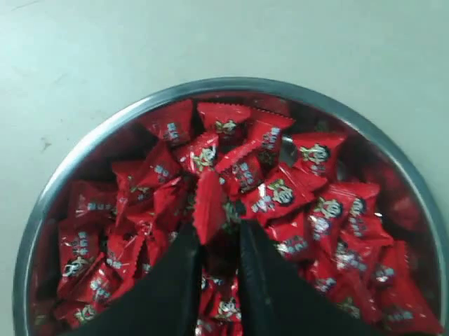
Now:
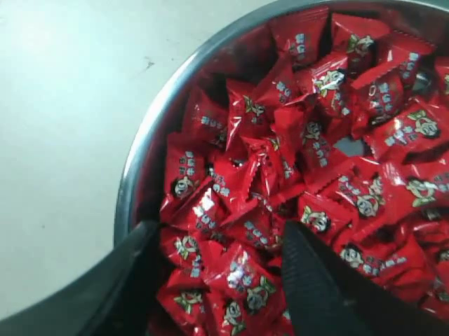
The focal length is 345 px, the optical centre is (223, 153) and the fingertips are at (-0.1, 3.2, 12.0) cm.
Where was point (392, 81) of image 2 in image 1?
[251, 160]
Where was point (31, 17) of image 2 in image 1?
out of view
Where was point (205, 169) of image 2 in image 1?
[100, 244]
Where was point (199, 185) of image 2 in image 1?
[93, 262]
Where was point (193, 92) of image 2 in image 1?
[76, 186]
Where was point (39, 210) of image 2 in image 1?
out of view
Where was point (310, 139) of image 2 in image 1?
[190, 210]
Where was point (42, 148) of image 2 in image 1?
out of view
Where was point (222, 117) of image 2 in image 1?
[110, 198]
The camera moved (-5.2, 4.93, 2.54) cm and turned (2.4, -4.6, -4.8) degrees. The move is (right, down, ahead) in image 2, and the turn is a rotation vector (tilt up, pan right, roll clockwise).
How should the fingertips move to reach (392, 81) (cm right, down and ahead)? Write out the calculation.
Same point in image 1: (251, 160)
Lens distortion: small
With the camera's turn undone = (251, 160) rotated by (-2.4, 4.6, 4.8) degrees = (278, 178)
Shift in x = 278 - 392 = -114 px
Pixels from centre = 278 - 223 = 55 px
Depth = (focal length × move right - pixels from centre × move ahead) / shift = (345 × (-5.2) - 55 × 2.54) / (-114) = (-1794 - 139.7) / (-114) = -1933.7 / (-114) = 17.0 cm
Right of the camera = (x - centre x) × depth / focal length = (392 - 223) × 17.0 / 345 = 8.3 cm
Down from the camera = (y - centre y) × depth / focal length = (81 - 153) × 17.0 / 345 = -3.5 cm
From the fingertips = (right, down, depth) - fingertips = (8.3, -3.5, 17.0) - (-0.1, 3.2, 12.0) = (8.4, -6.7, 5.0) cm
Between the fingers? no
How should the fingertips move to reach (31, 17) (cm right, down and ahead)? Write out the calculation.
Same point in image 1: out of view, so can't triangulate
Depth ≈ 22.5 cm
Right of the camera = (x - centre x) × depth / focal length = (31 - 223) × 22.5 / 345 = -12.5 cm
Down from the camera = (y - centre y) × depth / focal length = (17 - 153) × 22.5 / 345 = -8.9 cm
From the fingertips = (right, down, depth) - fingertips = (-12.5, -8.9, 22.5) - (-0.1, 3.2, 12.0) = (-12.4, -12.1, 10.5) cm
Between the fingers? no
